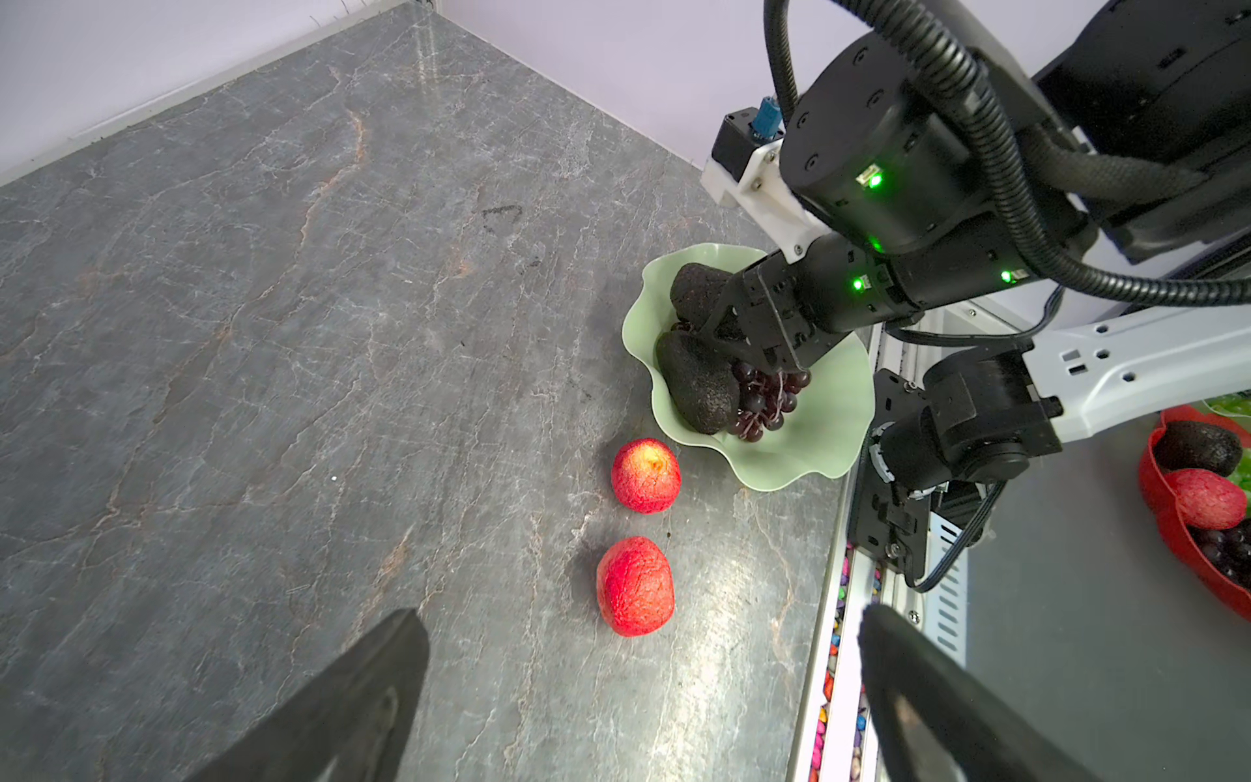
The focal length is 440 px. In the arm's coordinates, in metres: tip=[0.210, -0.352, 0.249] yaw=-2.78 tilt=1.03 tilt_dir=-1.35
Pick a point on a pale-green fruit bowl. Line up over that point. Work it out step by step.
Pale-green fruit bowl: at (818, 438)
Going straight down, the gripper lands at: (545, 664)
Offset right in the image ≈ 0.211 m
Offset up in the image ≈ 0.152 m
Image right, in the arm's axes = (cos(yaw), sin(yaw)) = (cos(-2.78), sin(-2.78)) = (-0.935, -0.354)
Image up, in the arm's axes = (-sin(yaw), cos(yaw)) = (0.354, -0.935)
Move = offset right × image right + offset up × image up = 0.211 × (-0.935, -0.354) + 0.152 × (0.354, -0.935) = (-0.143, -0.217) m
Target = tip + move = (0.210, -0.352) + (-0.143, -0.217) = (0.067, -0.569) m
Length of the move = √((-0.143)² + (-0.217)²) = 0.260 m
Lined up to begin with (within 0.02 m)? 0.260 ≥ 0.02, so no
